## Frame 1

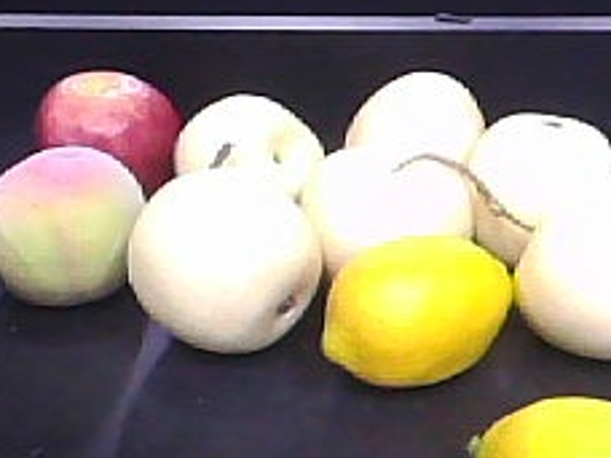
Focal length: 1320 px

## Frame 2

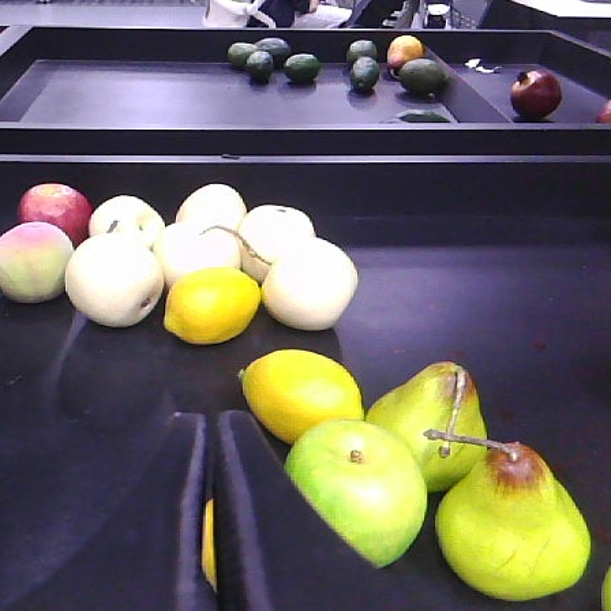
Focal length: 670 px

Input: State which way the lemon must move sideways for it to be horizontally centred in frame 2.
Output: right
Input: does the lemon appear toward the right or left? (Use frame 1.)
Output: right
